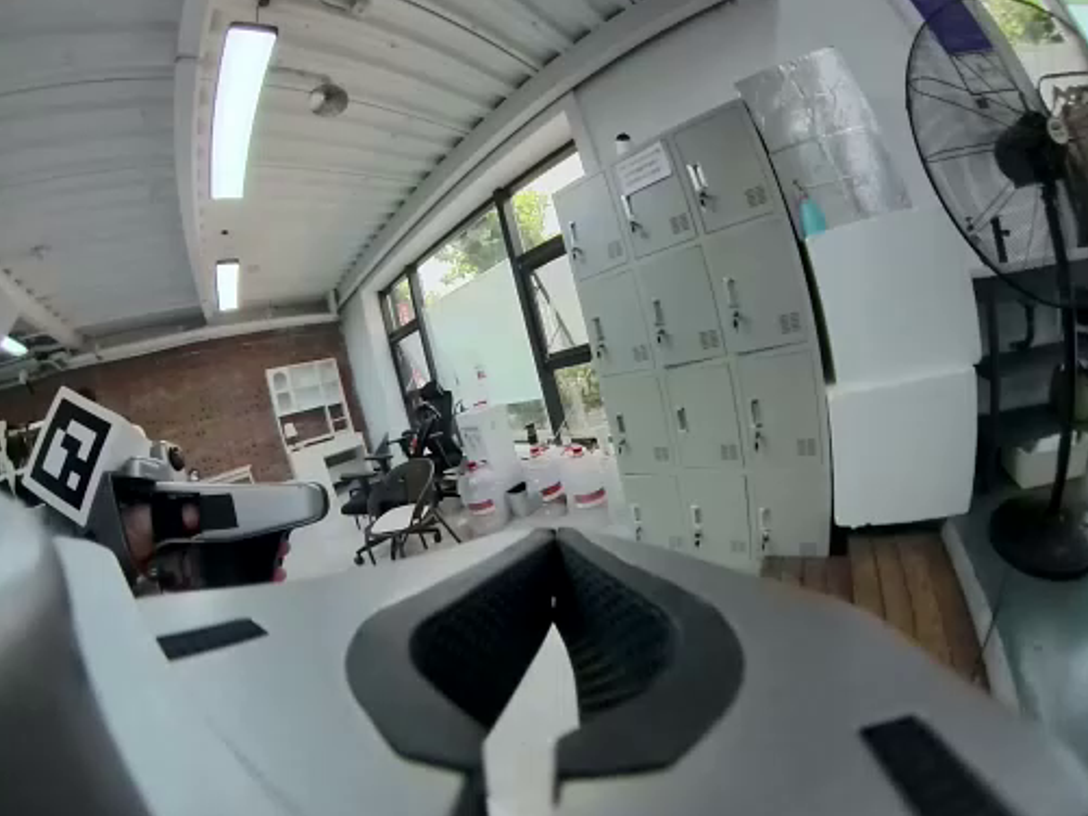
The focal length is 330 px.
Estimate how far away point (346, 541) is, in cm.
248.2
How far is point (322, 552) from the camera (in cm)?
233.1
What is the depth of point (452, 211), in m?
2.710
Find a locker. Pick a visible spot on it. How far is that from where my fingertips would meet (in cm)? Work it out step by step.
Where the fingertips would meet: at (535, 524), depth ≈ 10.7 cm
Locker: at (680, 309), depth ≈ 120.4 cm
Forward = object depth - fingertip depth = 120.4 - 10.7 = 109.7 cm
Right of the fingertips ≈ 48.7 cm
Down from the fingertips ≈ -29.0 cm
Distance = √(forward² + right² + down²) = √(109.7² + 48.7² + (-29.0)²) = 123.5 cm
